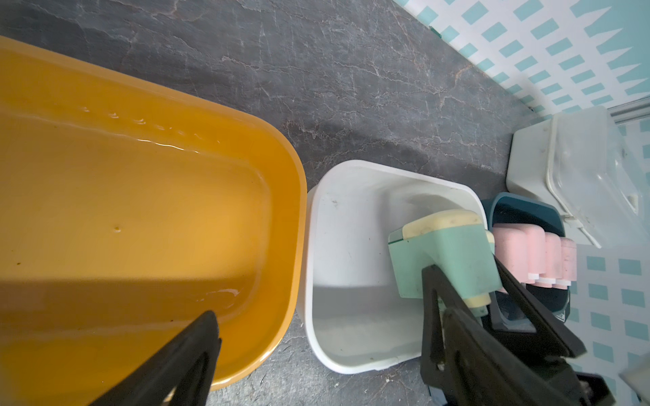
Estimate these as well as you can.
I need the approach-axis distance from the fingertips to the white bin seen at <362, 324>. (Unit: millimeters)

101 millimetres

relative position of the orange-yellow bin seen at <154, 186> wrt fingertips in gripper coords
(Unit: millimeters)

136 millimetres left, then 14 millimetres up, then 100 millimetres forward

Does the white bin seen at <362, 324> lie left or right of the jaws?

Right

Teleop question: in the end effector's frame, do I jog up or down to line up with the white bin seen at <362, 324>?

Down

